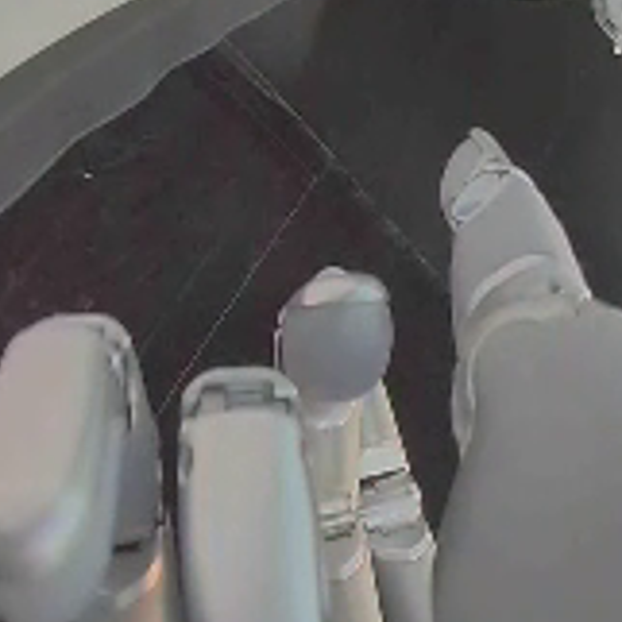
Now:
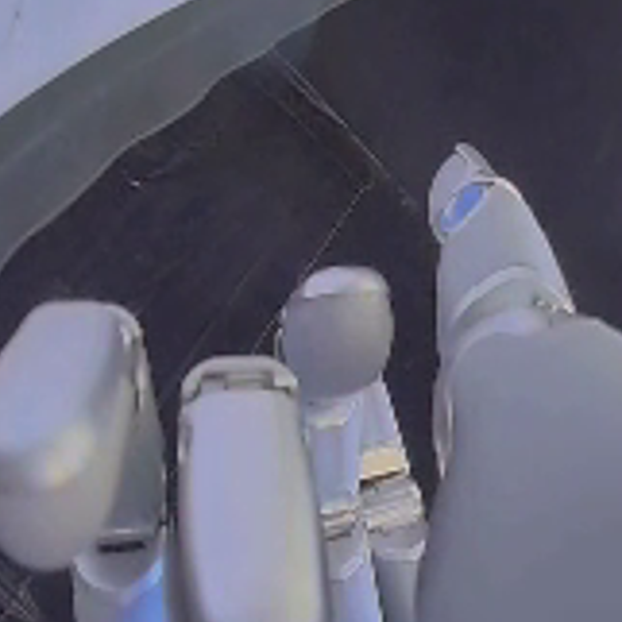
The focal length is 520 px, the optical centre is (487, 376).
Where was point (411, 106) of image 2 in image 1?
[363, 97]
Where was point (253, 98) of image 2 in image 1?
[205, 89]
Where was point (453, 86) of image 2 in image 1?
[405, 78]
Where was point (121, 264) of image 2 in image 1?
[76, 254]
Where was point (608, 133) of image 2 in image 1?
[558, 125]
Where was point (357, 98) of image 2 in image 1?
[309, 90]
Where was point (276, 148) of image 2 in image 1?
[228, 139]
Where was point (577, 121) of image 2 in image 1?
[527, 113]
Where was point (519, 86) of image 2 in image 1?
[470, 79]
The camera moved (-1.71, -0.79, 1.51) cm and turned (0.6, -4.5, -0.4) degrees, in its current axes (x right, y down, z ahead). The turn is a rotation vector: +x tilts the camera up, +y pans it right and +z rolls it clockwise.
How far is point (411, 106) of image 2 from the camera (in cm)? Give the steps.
Match in image 1: (363, 97)
Lens distortion: too large to triangulate
Estimated depth ≈ 100.2 cm
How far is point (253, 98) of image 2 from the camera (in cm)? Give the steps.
Match in image 1: (205, 89)
Lens distortion: too large to triangulate
Estimated depth ≈ 77.9 cm
